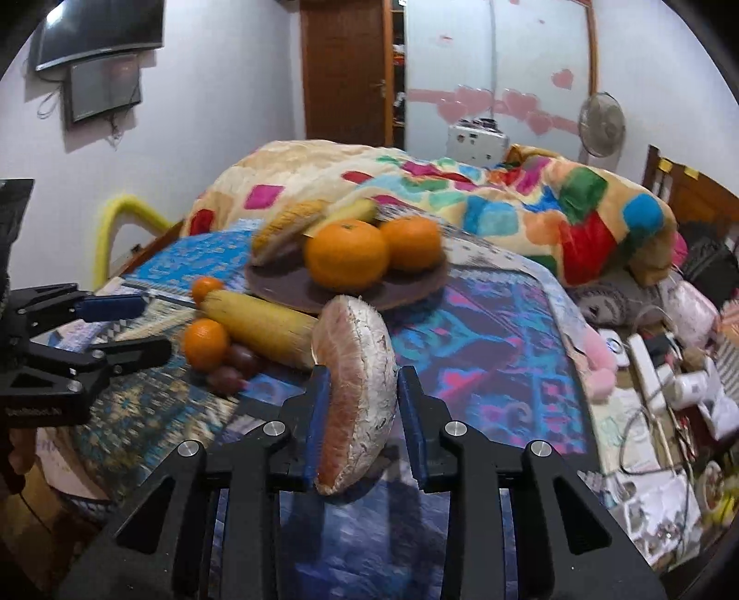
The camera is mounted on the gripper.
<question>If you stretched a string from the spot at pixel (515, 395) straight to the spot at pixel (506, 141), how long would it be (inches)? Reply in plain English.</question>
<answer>Straight-line distance, the spot at pixel (515, 395) to the spot at pixel (506, 141): 66.9 in.</answer>
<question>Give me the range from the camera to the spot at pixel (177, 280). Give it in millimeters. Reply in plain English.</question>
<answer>The camera is separated from the spot at pixel (177, 280) by 284 mm.</answer>
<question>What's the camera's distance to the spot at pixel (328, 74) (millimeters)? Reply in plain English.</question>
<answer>The distance between the lens and the spot at pixel (328, 74) is 1957 mm.</answer>
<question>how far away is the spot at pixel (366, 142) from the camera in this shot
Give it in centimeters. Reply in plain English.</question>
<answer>The spot at pixel (366, 142) lies at roughly 231.0 cm from the camera.</answer>
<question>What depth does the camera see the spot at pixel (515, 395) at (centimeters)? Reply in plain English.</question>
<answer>The spot at pixel (515, 395) has a depth from the camera of 15.8 cm.</answer>
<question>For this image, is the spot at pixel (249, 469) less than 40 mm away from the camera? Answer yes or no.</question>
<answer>No.</answer>
